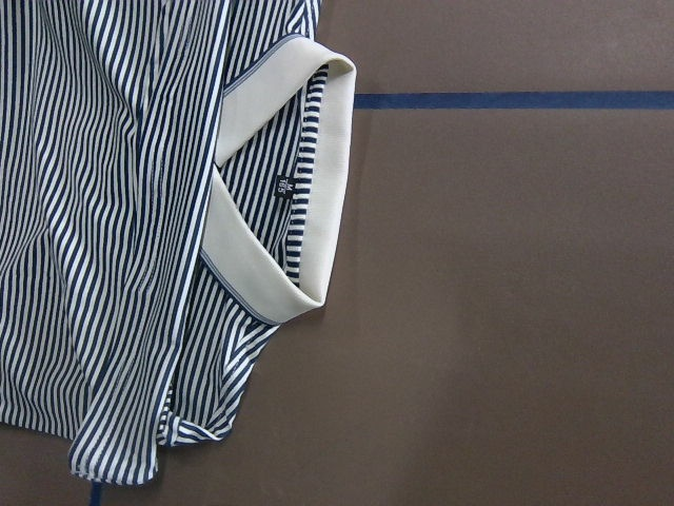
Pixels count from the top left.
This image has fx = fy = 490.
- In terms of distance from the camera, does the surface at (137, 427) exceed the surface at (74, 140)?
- No
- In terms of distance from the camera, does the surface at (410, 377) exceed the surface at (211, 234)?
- No
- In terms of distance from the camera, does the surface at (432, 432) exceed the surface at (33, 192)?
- No
